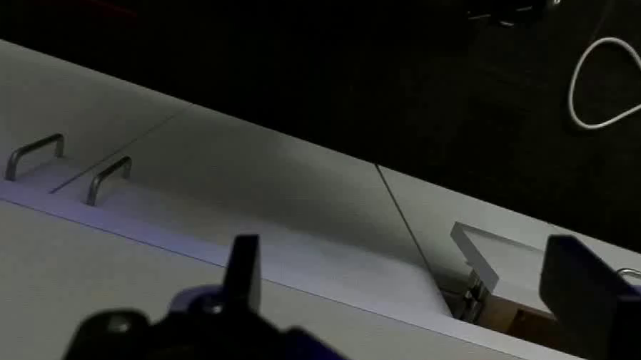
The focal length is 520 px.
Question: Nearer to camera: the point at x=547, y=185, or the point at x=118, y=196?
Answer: The point at x=118, y=196

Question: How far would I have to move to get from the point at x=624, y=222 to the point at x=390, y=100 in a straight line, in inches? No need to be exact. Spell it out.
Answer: Twenty-three inches

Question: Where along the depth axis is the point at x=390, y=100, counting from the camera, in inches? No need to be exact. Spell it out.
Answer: Forty-three inches

